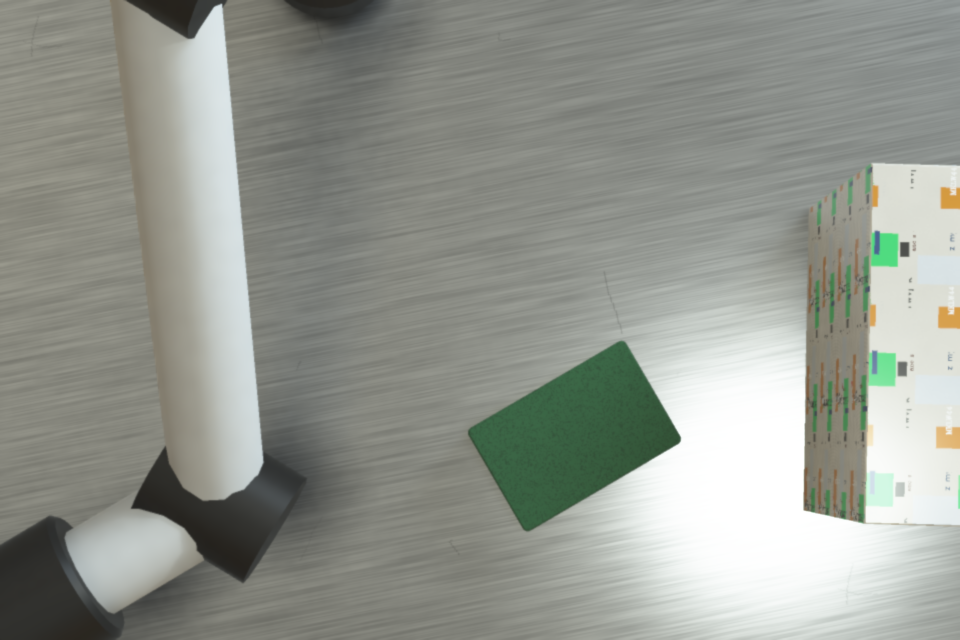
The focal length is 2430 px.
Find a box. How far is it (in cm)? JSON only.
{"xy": [884, 349], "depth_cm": 109.1}
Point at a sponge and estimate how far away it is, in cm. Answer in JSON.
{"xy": [574, 436], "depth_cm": 126.3}
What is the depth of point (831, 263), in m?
1.214
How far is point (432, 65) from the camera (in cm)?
131.2
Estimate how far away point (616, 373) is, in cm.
126.5
